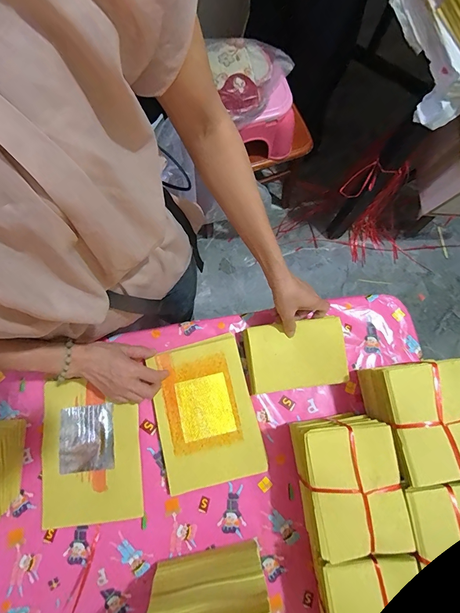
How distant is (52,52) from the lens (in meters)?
0.181

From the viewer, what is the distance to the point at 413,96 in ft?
4.233

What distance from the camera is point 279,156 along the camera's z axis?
1073 mm

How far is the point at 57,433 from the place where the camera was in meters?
0.538

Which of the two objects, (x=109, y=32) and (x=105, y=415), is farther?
(x=105, y=415)

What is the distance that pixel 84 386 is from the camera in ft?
1.821

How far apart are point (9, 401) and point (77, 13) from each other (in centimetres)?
58.4

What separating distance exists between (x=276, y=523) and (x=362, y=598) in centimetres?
15.8

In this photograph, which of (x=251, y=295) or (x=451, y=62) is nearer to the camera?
(x=451, y=62)

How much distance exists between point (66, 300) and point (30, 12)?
205mm

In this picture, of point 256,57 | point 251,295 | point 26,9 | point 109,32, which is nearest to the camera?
point 26,9

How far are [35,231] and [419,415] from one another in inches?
19.82

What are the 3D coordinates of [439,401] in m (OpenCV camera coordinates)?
(0.294, 0.134, 0.449)

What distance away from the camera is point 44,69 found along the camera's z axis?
0.592 feet

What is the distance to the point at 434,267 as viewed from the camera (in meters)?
1.396

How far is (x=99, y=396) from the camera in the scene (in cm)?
55.7

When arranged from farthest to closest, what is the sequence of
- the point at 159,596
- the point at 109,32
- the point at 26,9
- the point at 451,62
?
the point at 451,62 > the point at 159,596 > the point at 109,32 > the point at 26,9

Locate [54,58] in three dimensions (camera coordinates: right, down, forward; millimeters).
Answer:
(-101, -142, 183)

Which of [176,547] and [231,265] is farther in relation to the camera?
[231,265]

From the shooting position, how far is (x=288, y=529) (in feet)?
1.754

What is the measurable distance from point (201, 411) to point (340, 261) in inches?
42.79

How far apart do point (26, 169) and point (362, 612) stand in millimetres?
585

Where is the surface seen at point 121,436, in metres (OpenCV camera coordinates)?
(-0.184, 0.221, 0.544)
